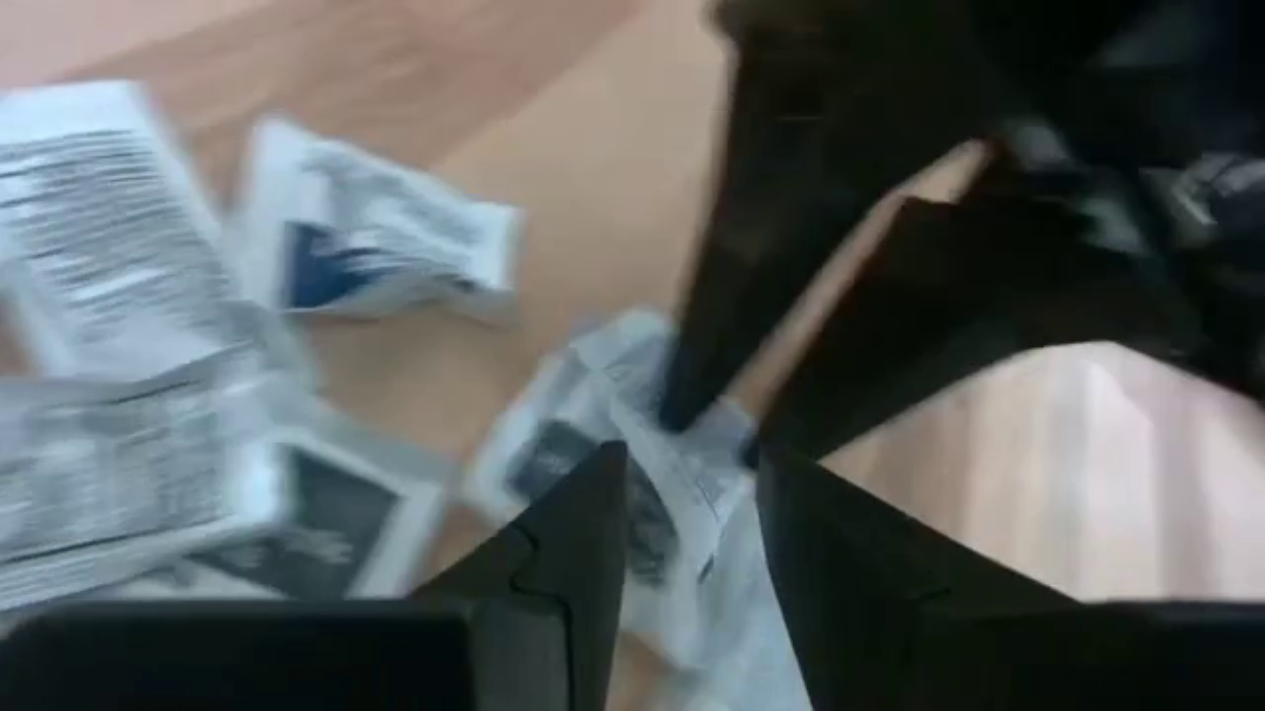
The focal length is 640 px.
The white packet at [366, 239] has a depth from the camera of 114 millimetres.
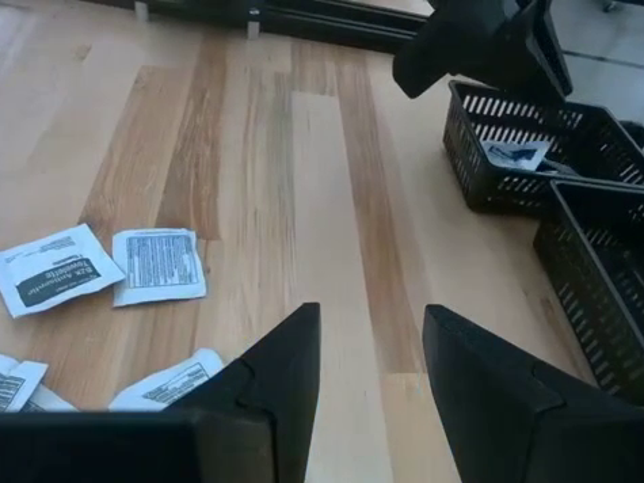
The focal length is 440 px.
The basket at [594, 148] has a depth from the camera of 394 millimetres.
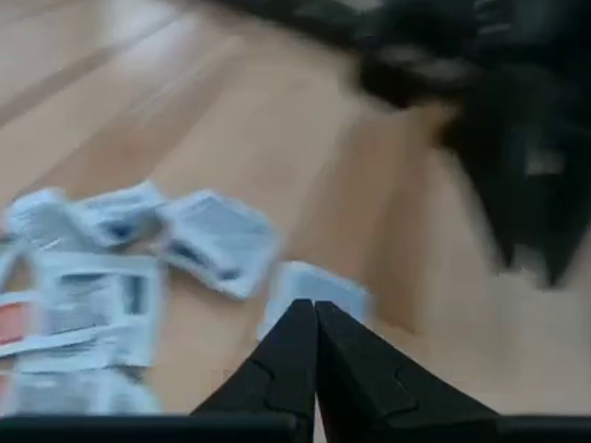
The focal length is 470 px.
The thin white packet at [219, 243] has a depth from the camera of 231 millimetres.
